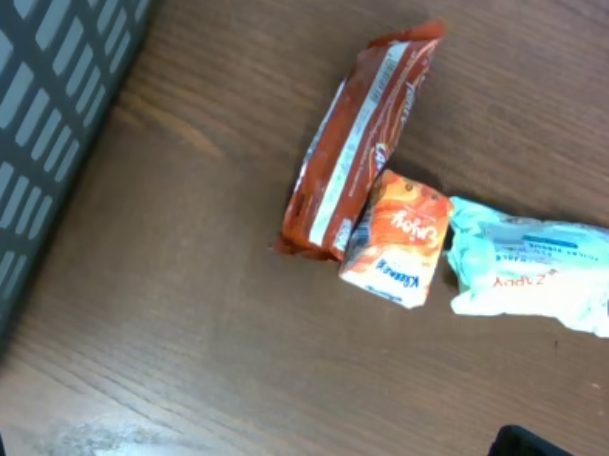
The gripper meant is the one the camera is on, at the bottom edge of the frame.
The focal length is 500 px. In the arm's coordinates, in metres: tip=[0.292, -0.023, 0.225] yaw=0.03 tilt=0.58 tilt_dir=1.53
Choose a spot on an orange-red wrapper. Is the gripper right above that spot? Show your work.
Orange-red wrapper: pixel (354, 142)
Going straight down, the gripper lands at: (223, 371)
Offset right in the image ≈ 0.078 m
Offset up in the image ≈ 0.144 m
Image right, in the arm's axes = (cos(yaw), sin(yaw)) = (cos(0.03), sin(0.03)) = (1.000, 0.030)
Image up, in the arm's axes = (-sin(yaw), cos(yaw)) = (-0.030, 1.000)
Move = offset right × image right + offset up × image up = 0.078 × (1.000, 0.030) + 0.144 × (-0.030, 1.000) = (0.074, 0.146) m
New position = tip + move = (0.292, -0.023) + (0.074, 0.146) = (0.366, 0.123) m
Distance to move = √(0.074² + 0.146²) = 0.164 m
Lined up (within 0.02 m)? 0.164 ≥ 0.02, so no
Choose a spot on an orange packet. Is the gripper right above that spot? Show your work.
Orange packet: pixel (399, 235)
Going straight down, the gripper lands at: (223, 371)
Offset right in the image ≈ 0.106 m
Offset up in the image ≈ 0.085 m
Image right, in the arm's axes = (cos(yaw), sin(yaw)) = (cos(0.03), sin(0.03)) = (1.000, 0.030)
Image up, in the arm's axes = (-sin(yaw), cos(yaw)) = (-0.030, 1.000)
Move = offset right × image right + offset up × image up = 0.106 × (1.000, 0.030) + 0.085 × (-0.030, 1.000) = (0.103, 0.088) m
New position = tip + move = (0.292, -0.023) + (0.103, 0.088) = (0.395, 0.065) m
Distance to move = √(0.103² + 0.088²) = 0.135 m
Lined up (within 0.02 m)? 0.135 ≥ 0.02, so no
